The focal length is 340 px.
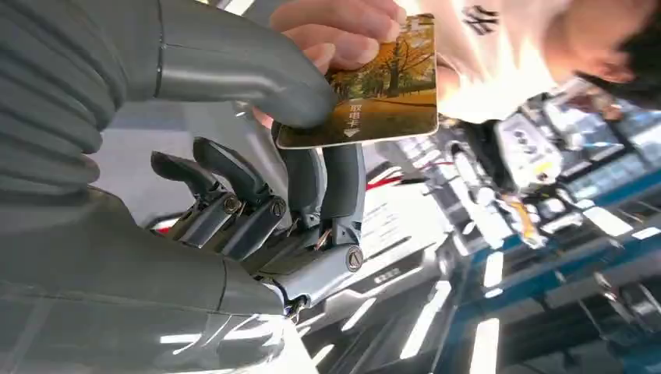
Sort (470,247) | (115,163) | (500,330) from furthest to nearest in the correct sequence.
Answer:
(470,247) → (500,330) → (115,163)

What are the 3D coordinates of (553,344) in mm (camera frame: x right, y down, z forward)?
(1850, 1290, 2778)

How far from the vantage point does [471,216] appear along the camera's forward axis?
588.2 cm

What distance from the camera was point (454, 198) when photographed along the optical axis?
5.912m

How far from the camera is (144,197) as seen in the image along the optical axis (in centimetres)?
272.5

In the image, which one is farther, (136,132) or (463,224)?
(463,224)

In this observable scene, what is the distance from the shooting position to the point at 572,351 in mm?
2705

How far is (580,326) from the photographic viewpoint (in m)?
2.779

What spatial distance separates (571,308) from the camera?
9.877ft

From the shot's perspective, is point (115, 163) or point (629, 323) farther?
point (115, 163)

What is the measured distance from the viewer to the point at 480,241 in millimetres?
5855

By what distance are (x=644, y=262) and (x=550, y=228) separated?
7.208 feet

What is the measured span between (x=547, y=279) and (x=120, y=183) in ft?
13.632

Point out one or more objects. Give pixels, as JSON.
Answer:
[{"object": "card", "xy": [374, 89]}]

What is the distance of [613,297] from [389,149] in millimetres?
2236

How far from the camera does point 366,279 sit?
6616mm

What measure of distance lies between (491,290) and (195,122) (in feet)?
12.491

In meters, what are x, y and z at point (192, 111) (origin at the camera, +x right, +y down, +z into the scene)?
(-0.616, -0.351, 1.491)
